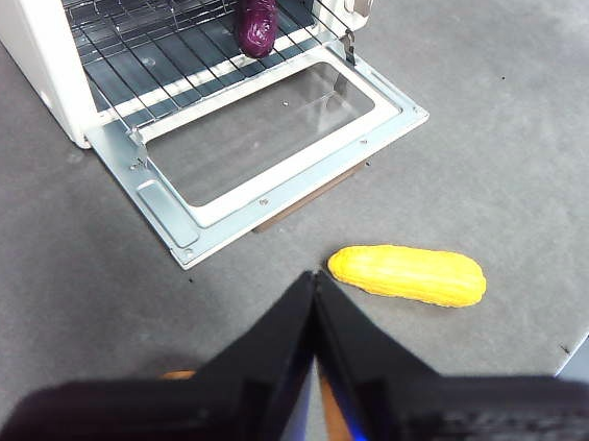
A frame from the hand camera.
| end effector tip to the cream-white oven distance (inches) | 13 |
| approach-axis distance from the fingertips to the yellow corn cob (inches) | 9 |
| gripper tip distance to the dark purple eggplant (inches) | 16 |
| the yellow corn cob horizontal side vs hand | right |
